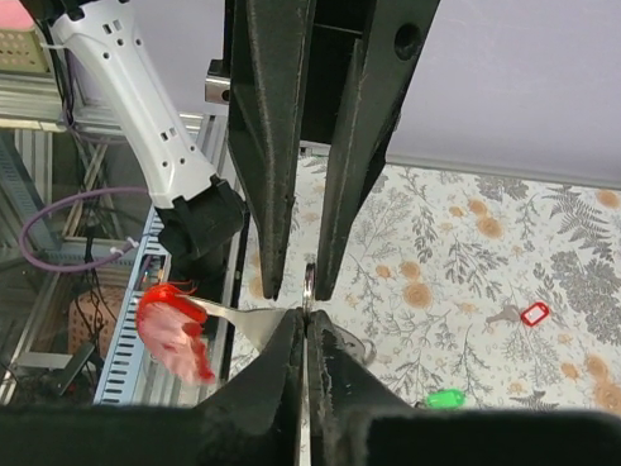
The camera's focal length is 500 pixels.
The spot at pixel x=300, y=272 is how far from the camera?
About 65.7 cm.
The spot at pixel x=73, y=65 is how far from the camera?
About 75.8 cm.
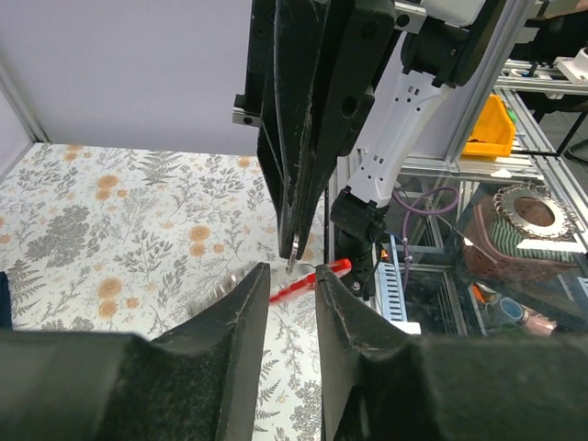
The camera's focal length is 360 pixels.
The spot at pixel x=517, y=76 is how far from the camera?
About 116.7 cm.
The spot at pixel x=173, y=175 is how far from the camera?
About 79.9 cm.
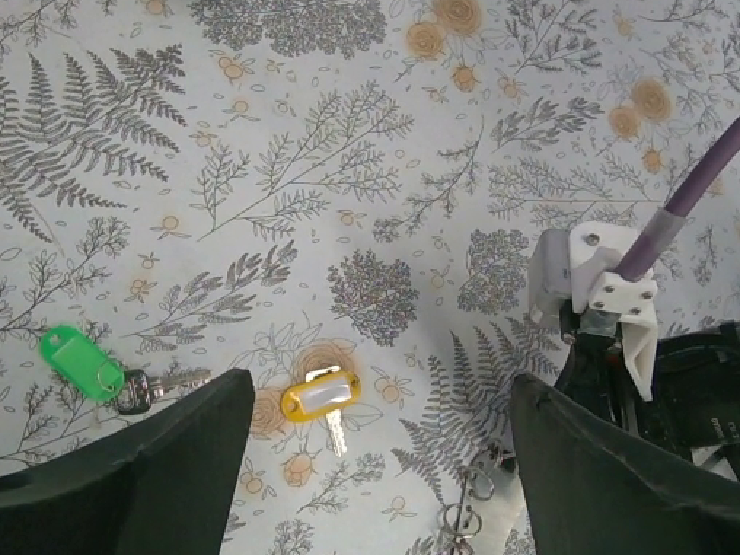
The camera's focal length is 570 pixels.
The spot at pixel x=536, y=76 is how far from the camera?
About 44.2 cm.
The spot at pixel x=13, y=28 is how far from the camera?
About 33.5 cm.
